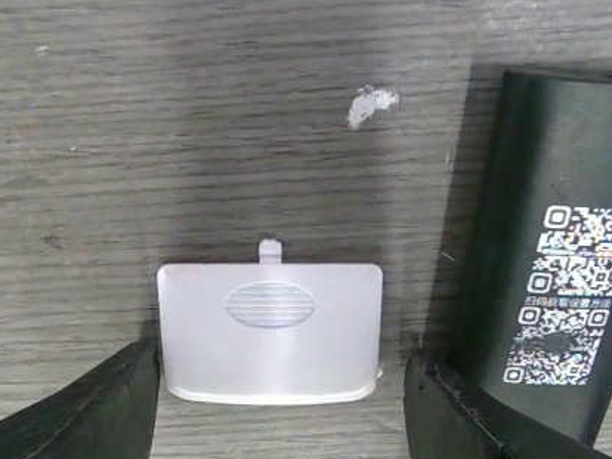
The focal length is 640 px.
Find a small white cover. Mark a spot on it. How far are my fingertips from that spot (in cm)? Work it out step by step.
Where the fingertips would meet: pixel (278, 365), depth ~ 14.9 cm
Small white cover: pixel (268, 323), depth ~ 14.0 cm
Ahead = object depth - fingertip depth = 14.0 - 14.9 = -0.9 cm
Right of the fingertips ~ -0.2 cm
Down from the fingertips ~ -1.0 cm
Straight-line distance = sqrt(ahead**2 + right**2 + down**2) = sqrt((-0.9)**2 + (-0.2)**2 + (-1.0)**2) = 1.4 cm
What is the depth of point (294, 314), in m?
0.140
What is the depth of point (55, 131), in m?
0.127
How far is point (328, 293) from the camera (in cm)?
13.8
